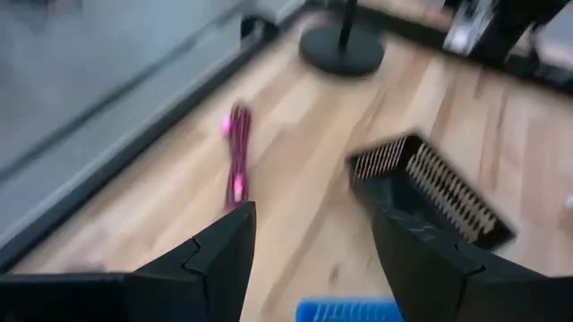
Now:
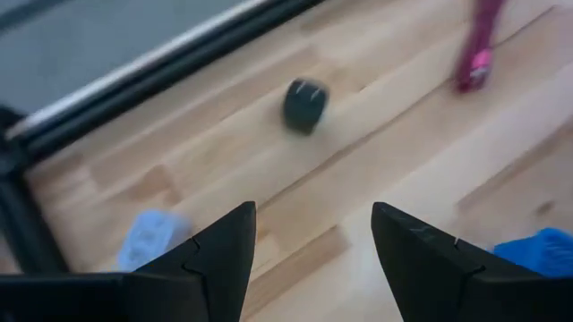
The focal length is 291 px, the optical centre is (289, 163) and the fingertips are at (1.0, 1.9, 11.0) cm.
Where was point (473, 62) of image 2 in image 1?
[235, 185]
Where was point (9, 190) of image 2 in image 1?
out of view
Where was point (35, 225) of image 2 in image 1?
out of view
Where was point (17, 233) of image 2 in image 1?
out of view
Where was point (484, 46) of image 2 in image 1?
[238, 171]
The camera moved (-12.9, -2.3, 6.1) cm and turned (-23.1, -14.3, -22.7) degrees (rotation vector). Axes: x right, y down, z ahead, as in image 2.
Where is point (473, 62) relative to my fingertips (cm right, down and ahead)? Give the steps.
In image 1: (235, 185)
Lens distortion: small
Corrected for the turn = (235, 185) rotated by (23.1, 14.3, 22.7) degrees = (326, 58)
Parallax in x = 326 - 473 = -147 px
Pixels from centre = 326 - 289 = 37 px
Depth = (focal length * move right - pixels from centre * move ahead) / parallax = (291 * (-12.9) - 37 * 6.1) / (-147) = (-3753.9 - 225.7) / (-147) = -3979.6 / (-147) = 27.1 cm
Right of the camera ~ 17.4 cm
Down from the camera ~ -9.6 cm
From the fingertips = (right, down, depth) - fingertips = (17.4, -9.6, 27.1) - (1.0, 1.9, 11.0) = (16.4, -11.5, 16.1) cm
If I closed now, would that point be between the fingertips? no
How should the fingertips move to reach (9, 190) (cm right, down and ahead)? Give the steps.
In image 1: out of view, so can't triangulate
Depth ~ 22.7 cm
Right of the camera ~ -22.1 cm
Down from the camera ~ 2.1 cm
From the fingertips = (right, down, depth) - fingertips = (-22.1, 2.1, 22.7) - (1.0, 1.9, 11.0) = (-23.1, 0.2, 11.7) cm
If I closed now, would that point be between the fingertips? no
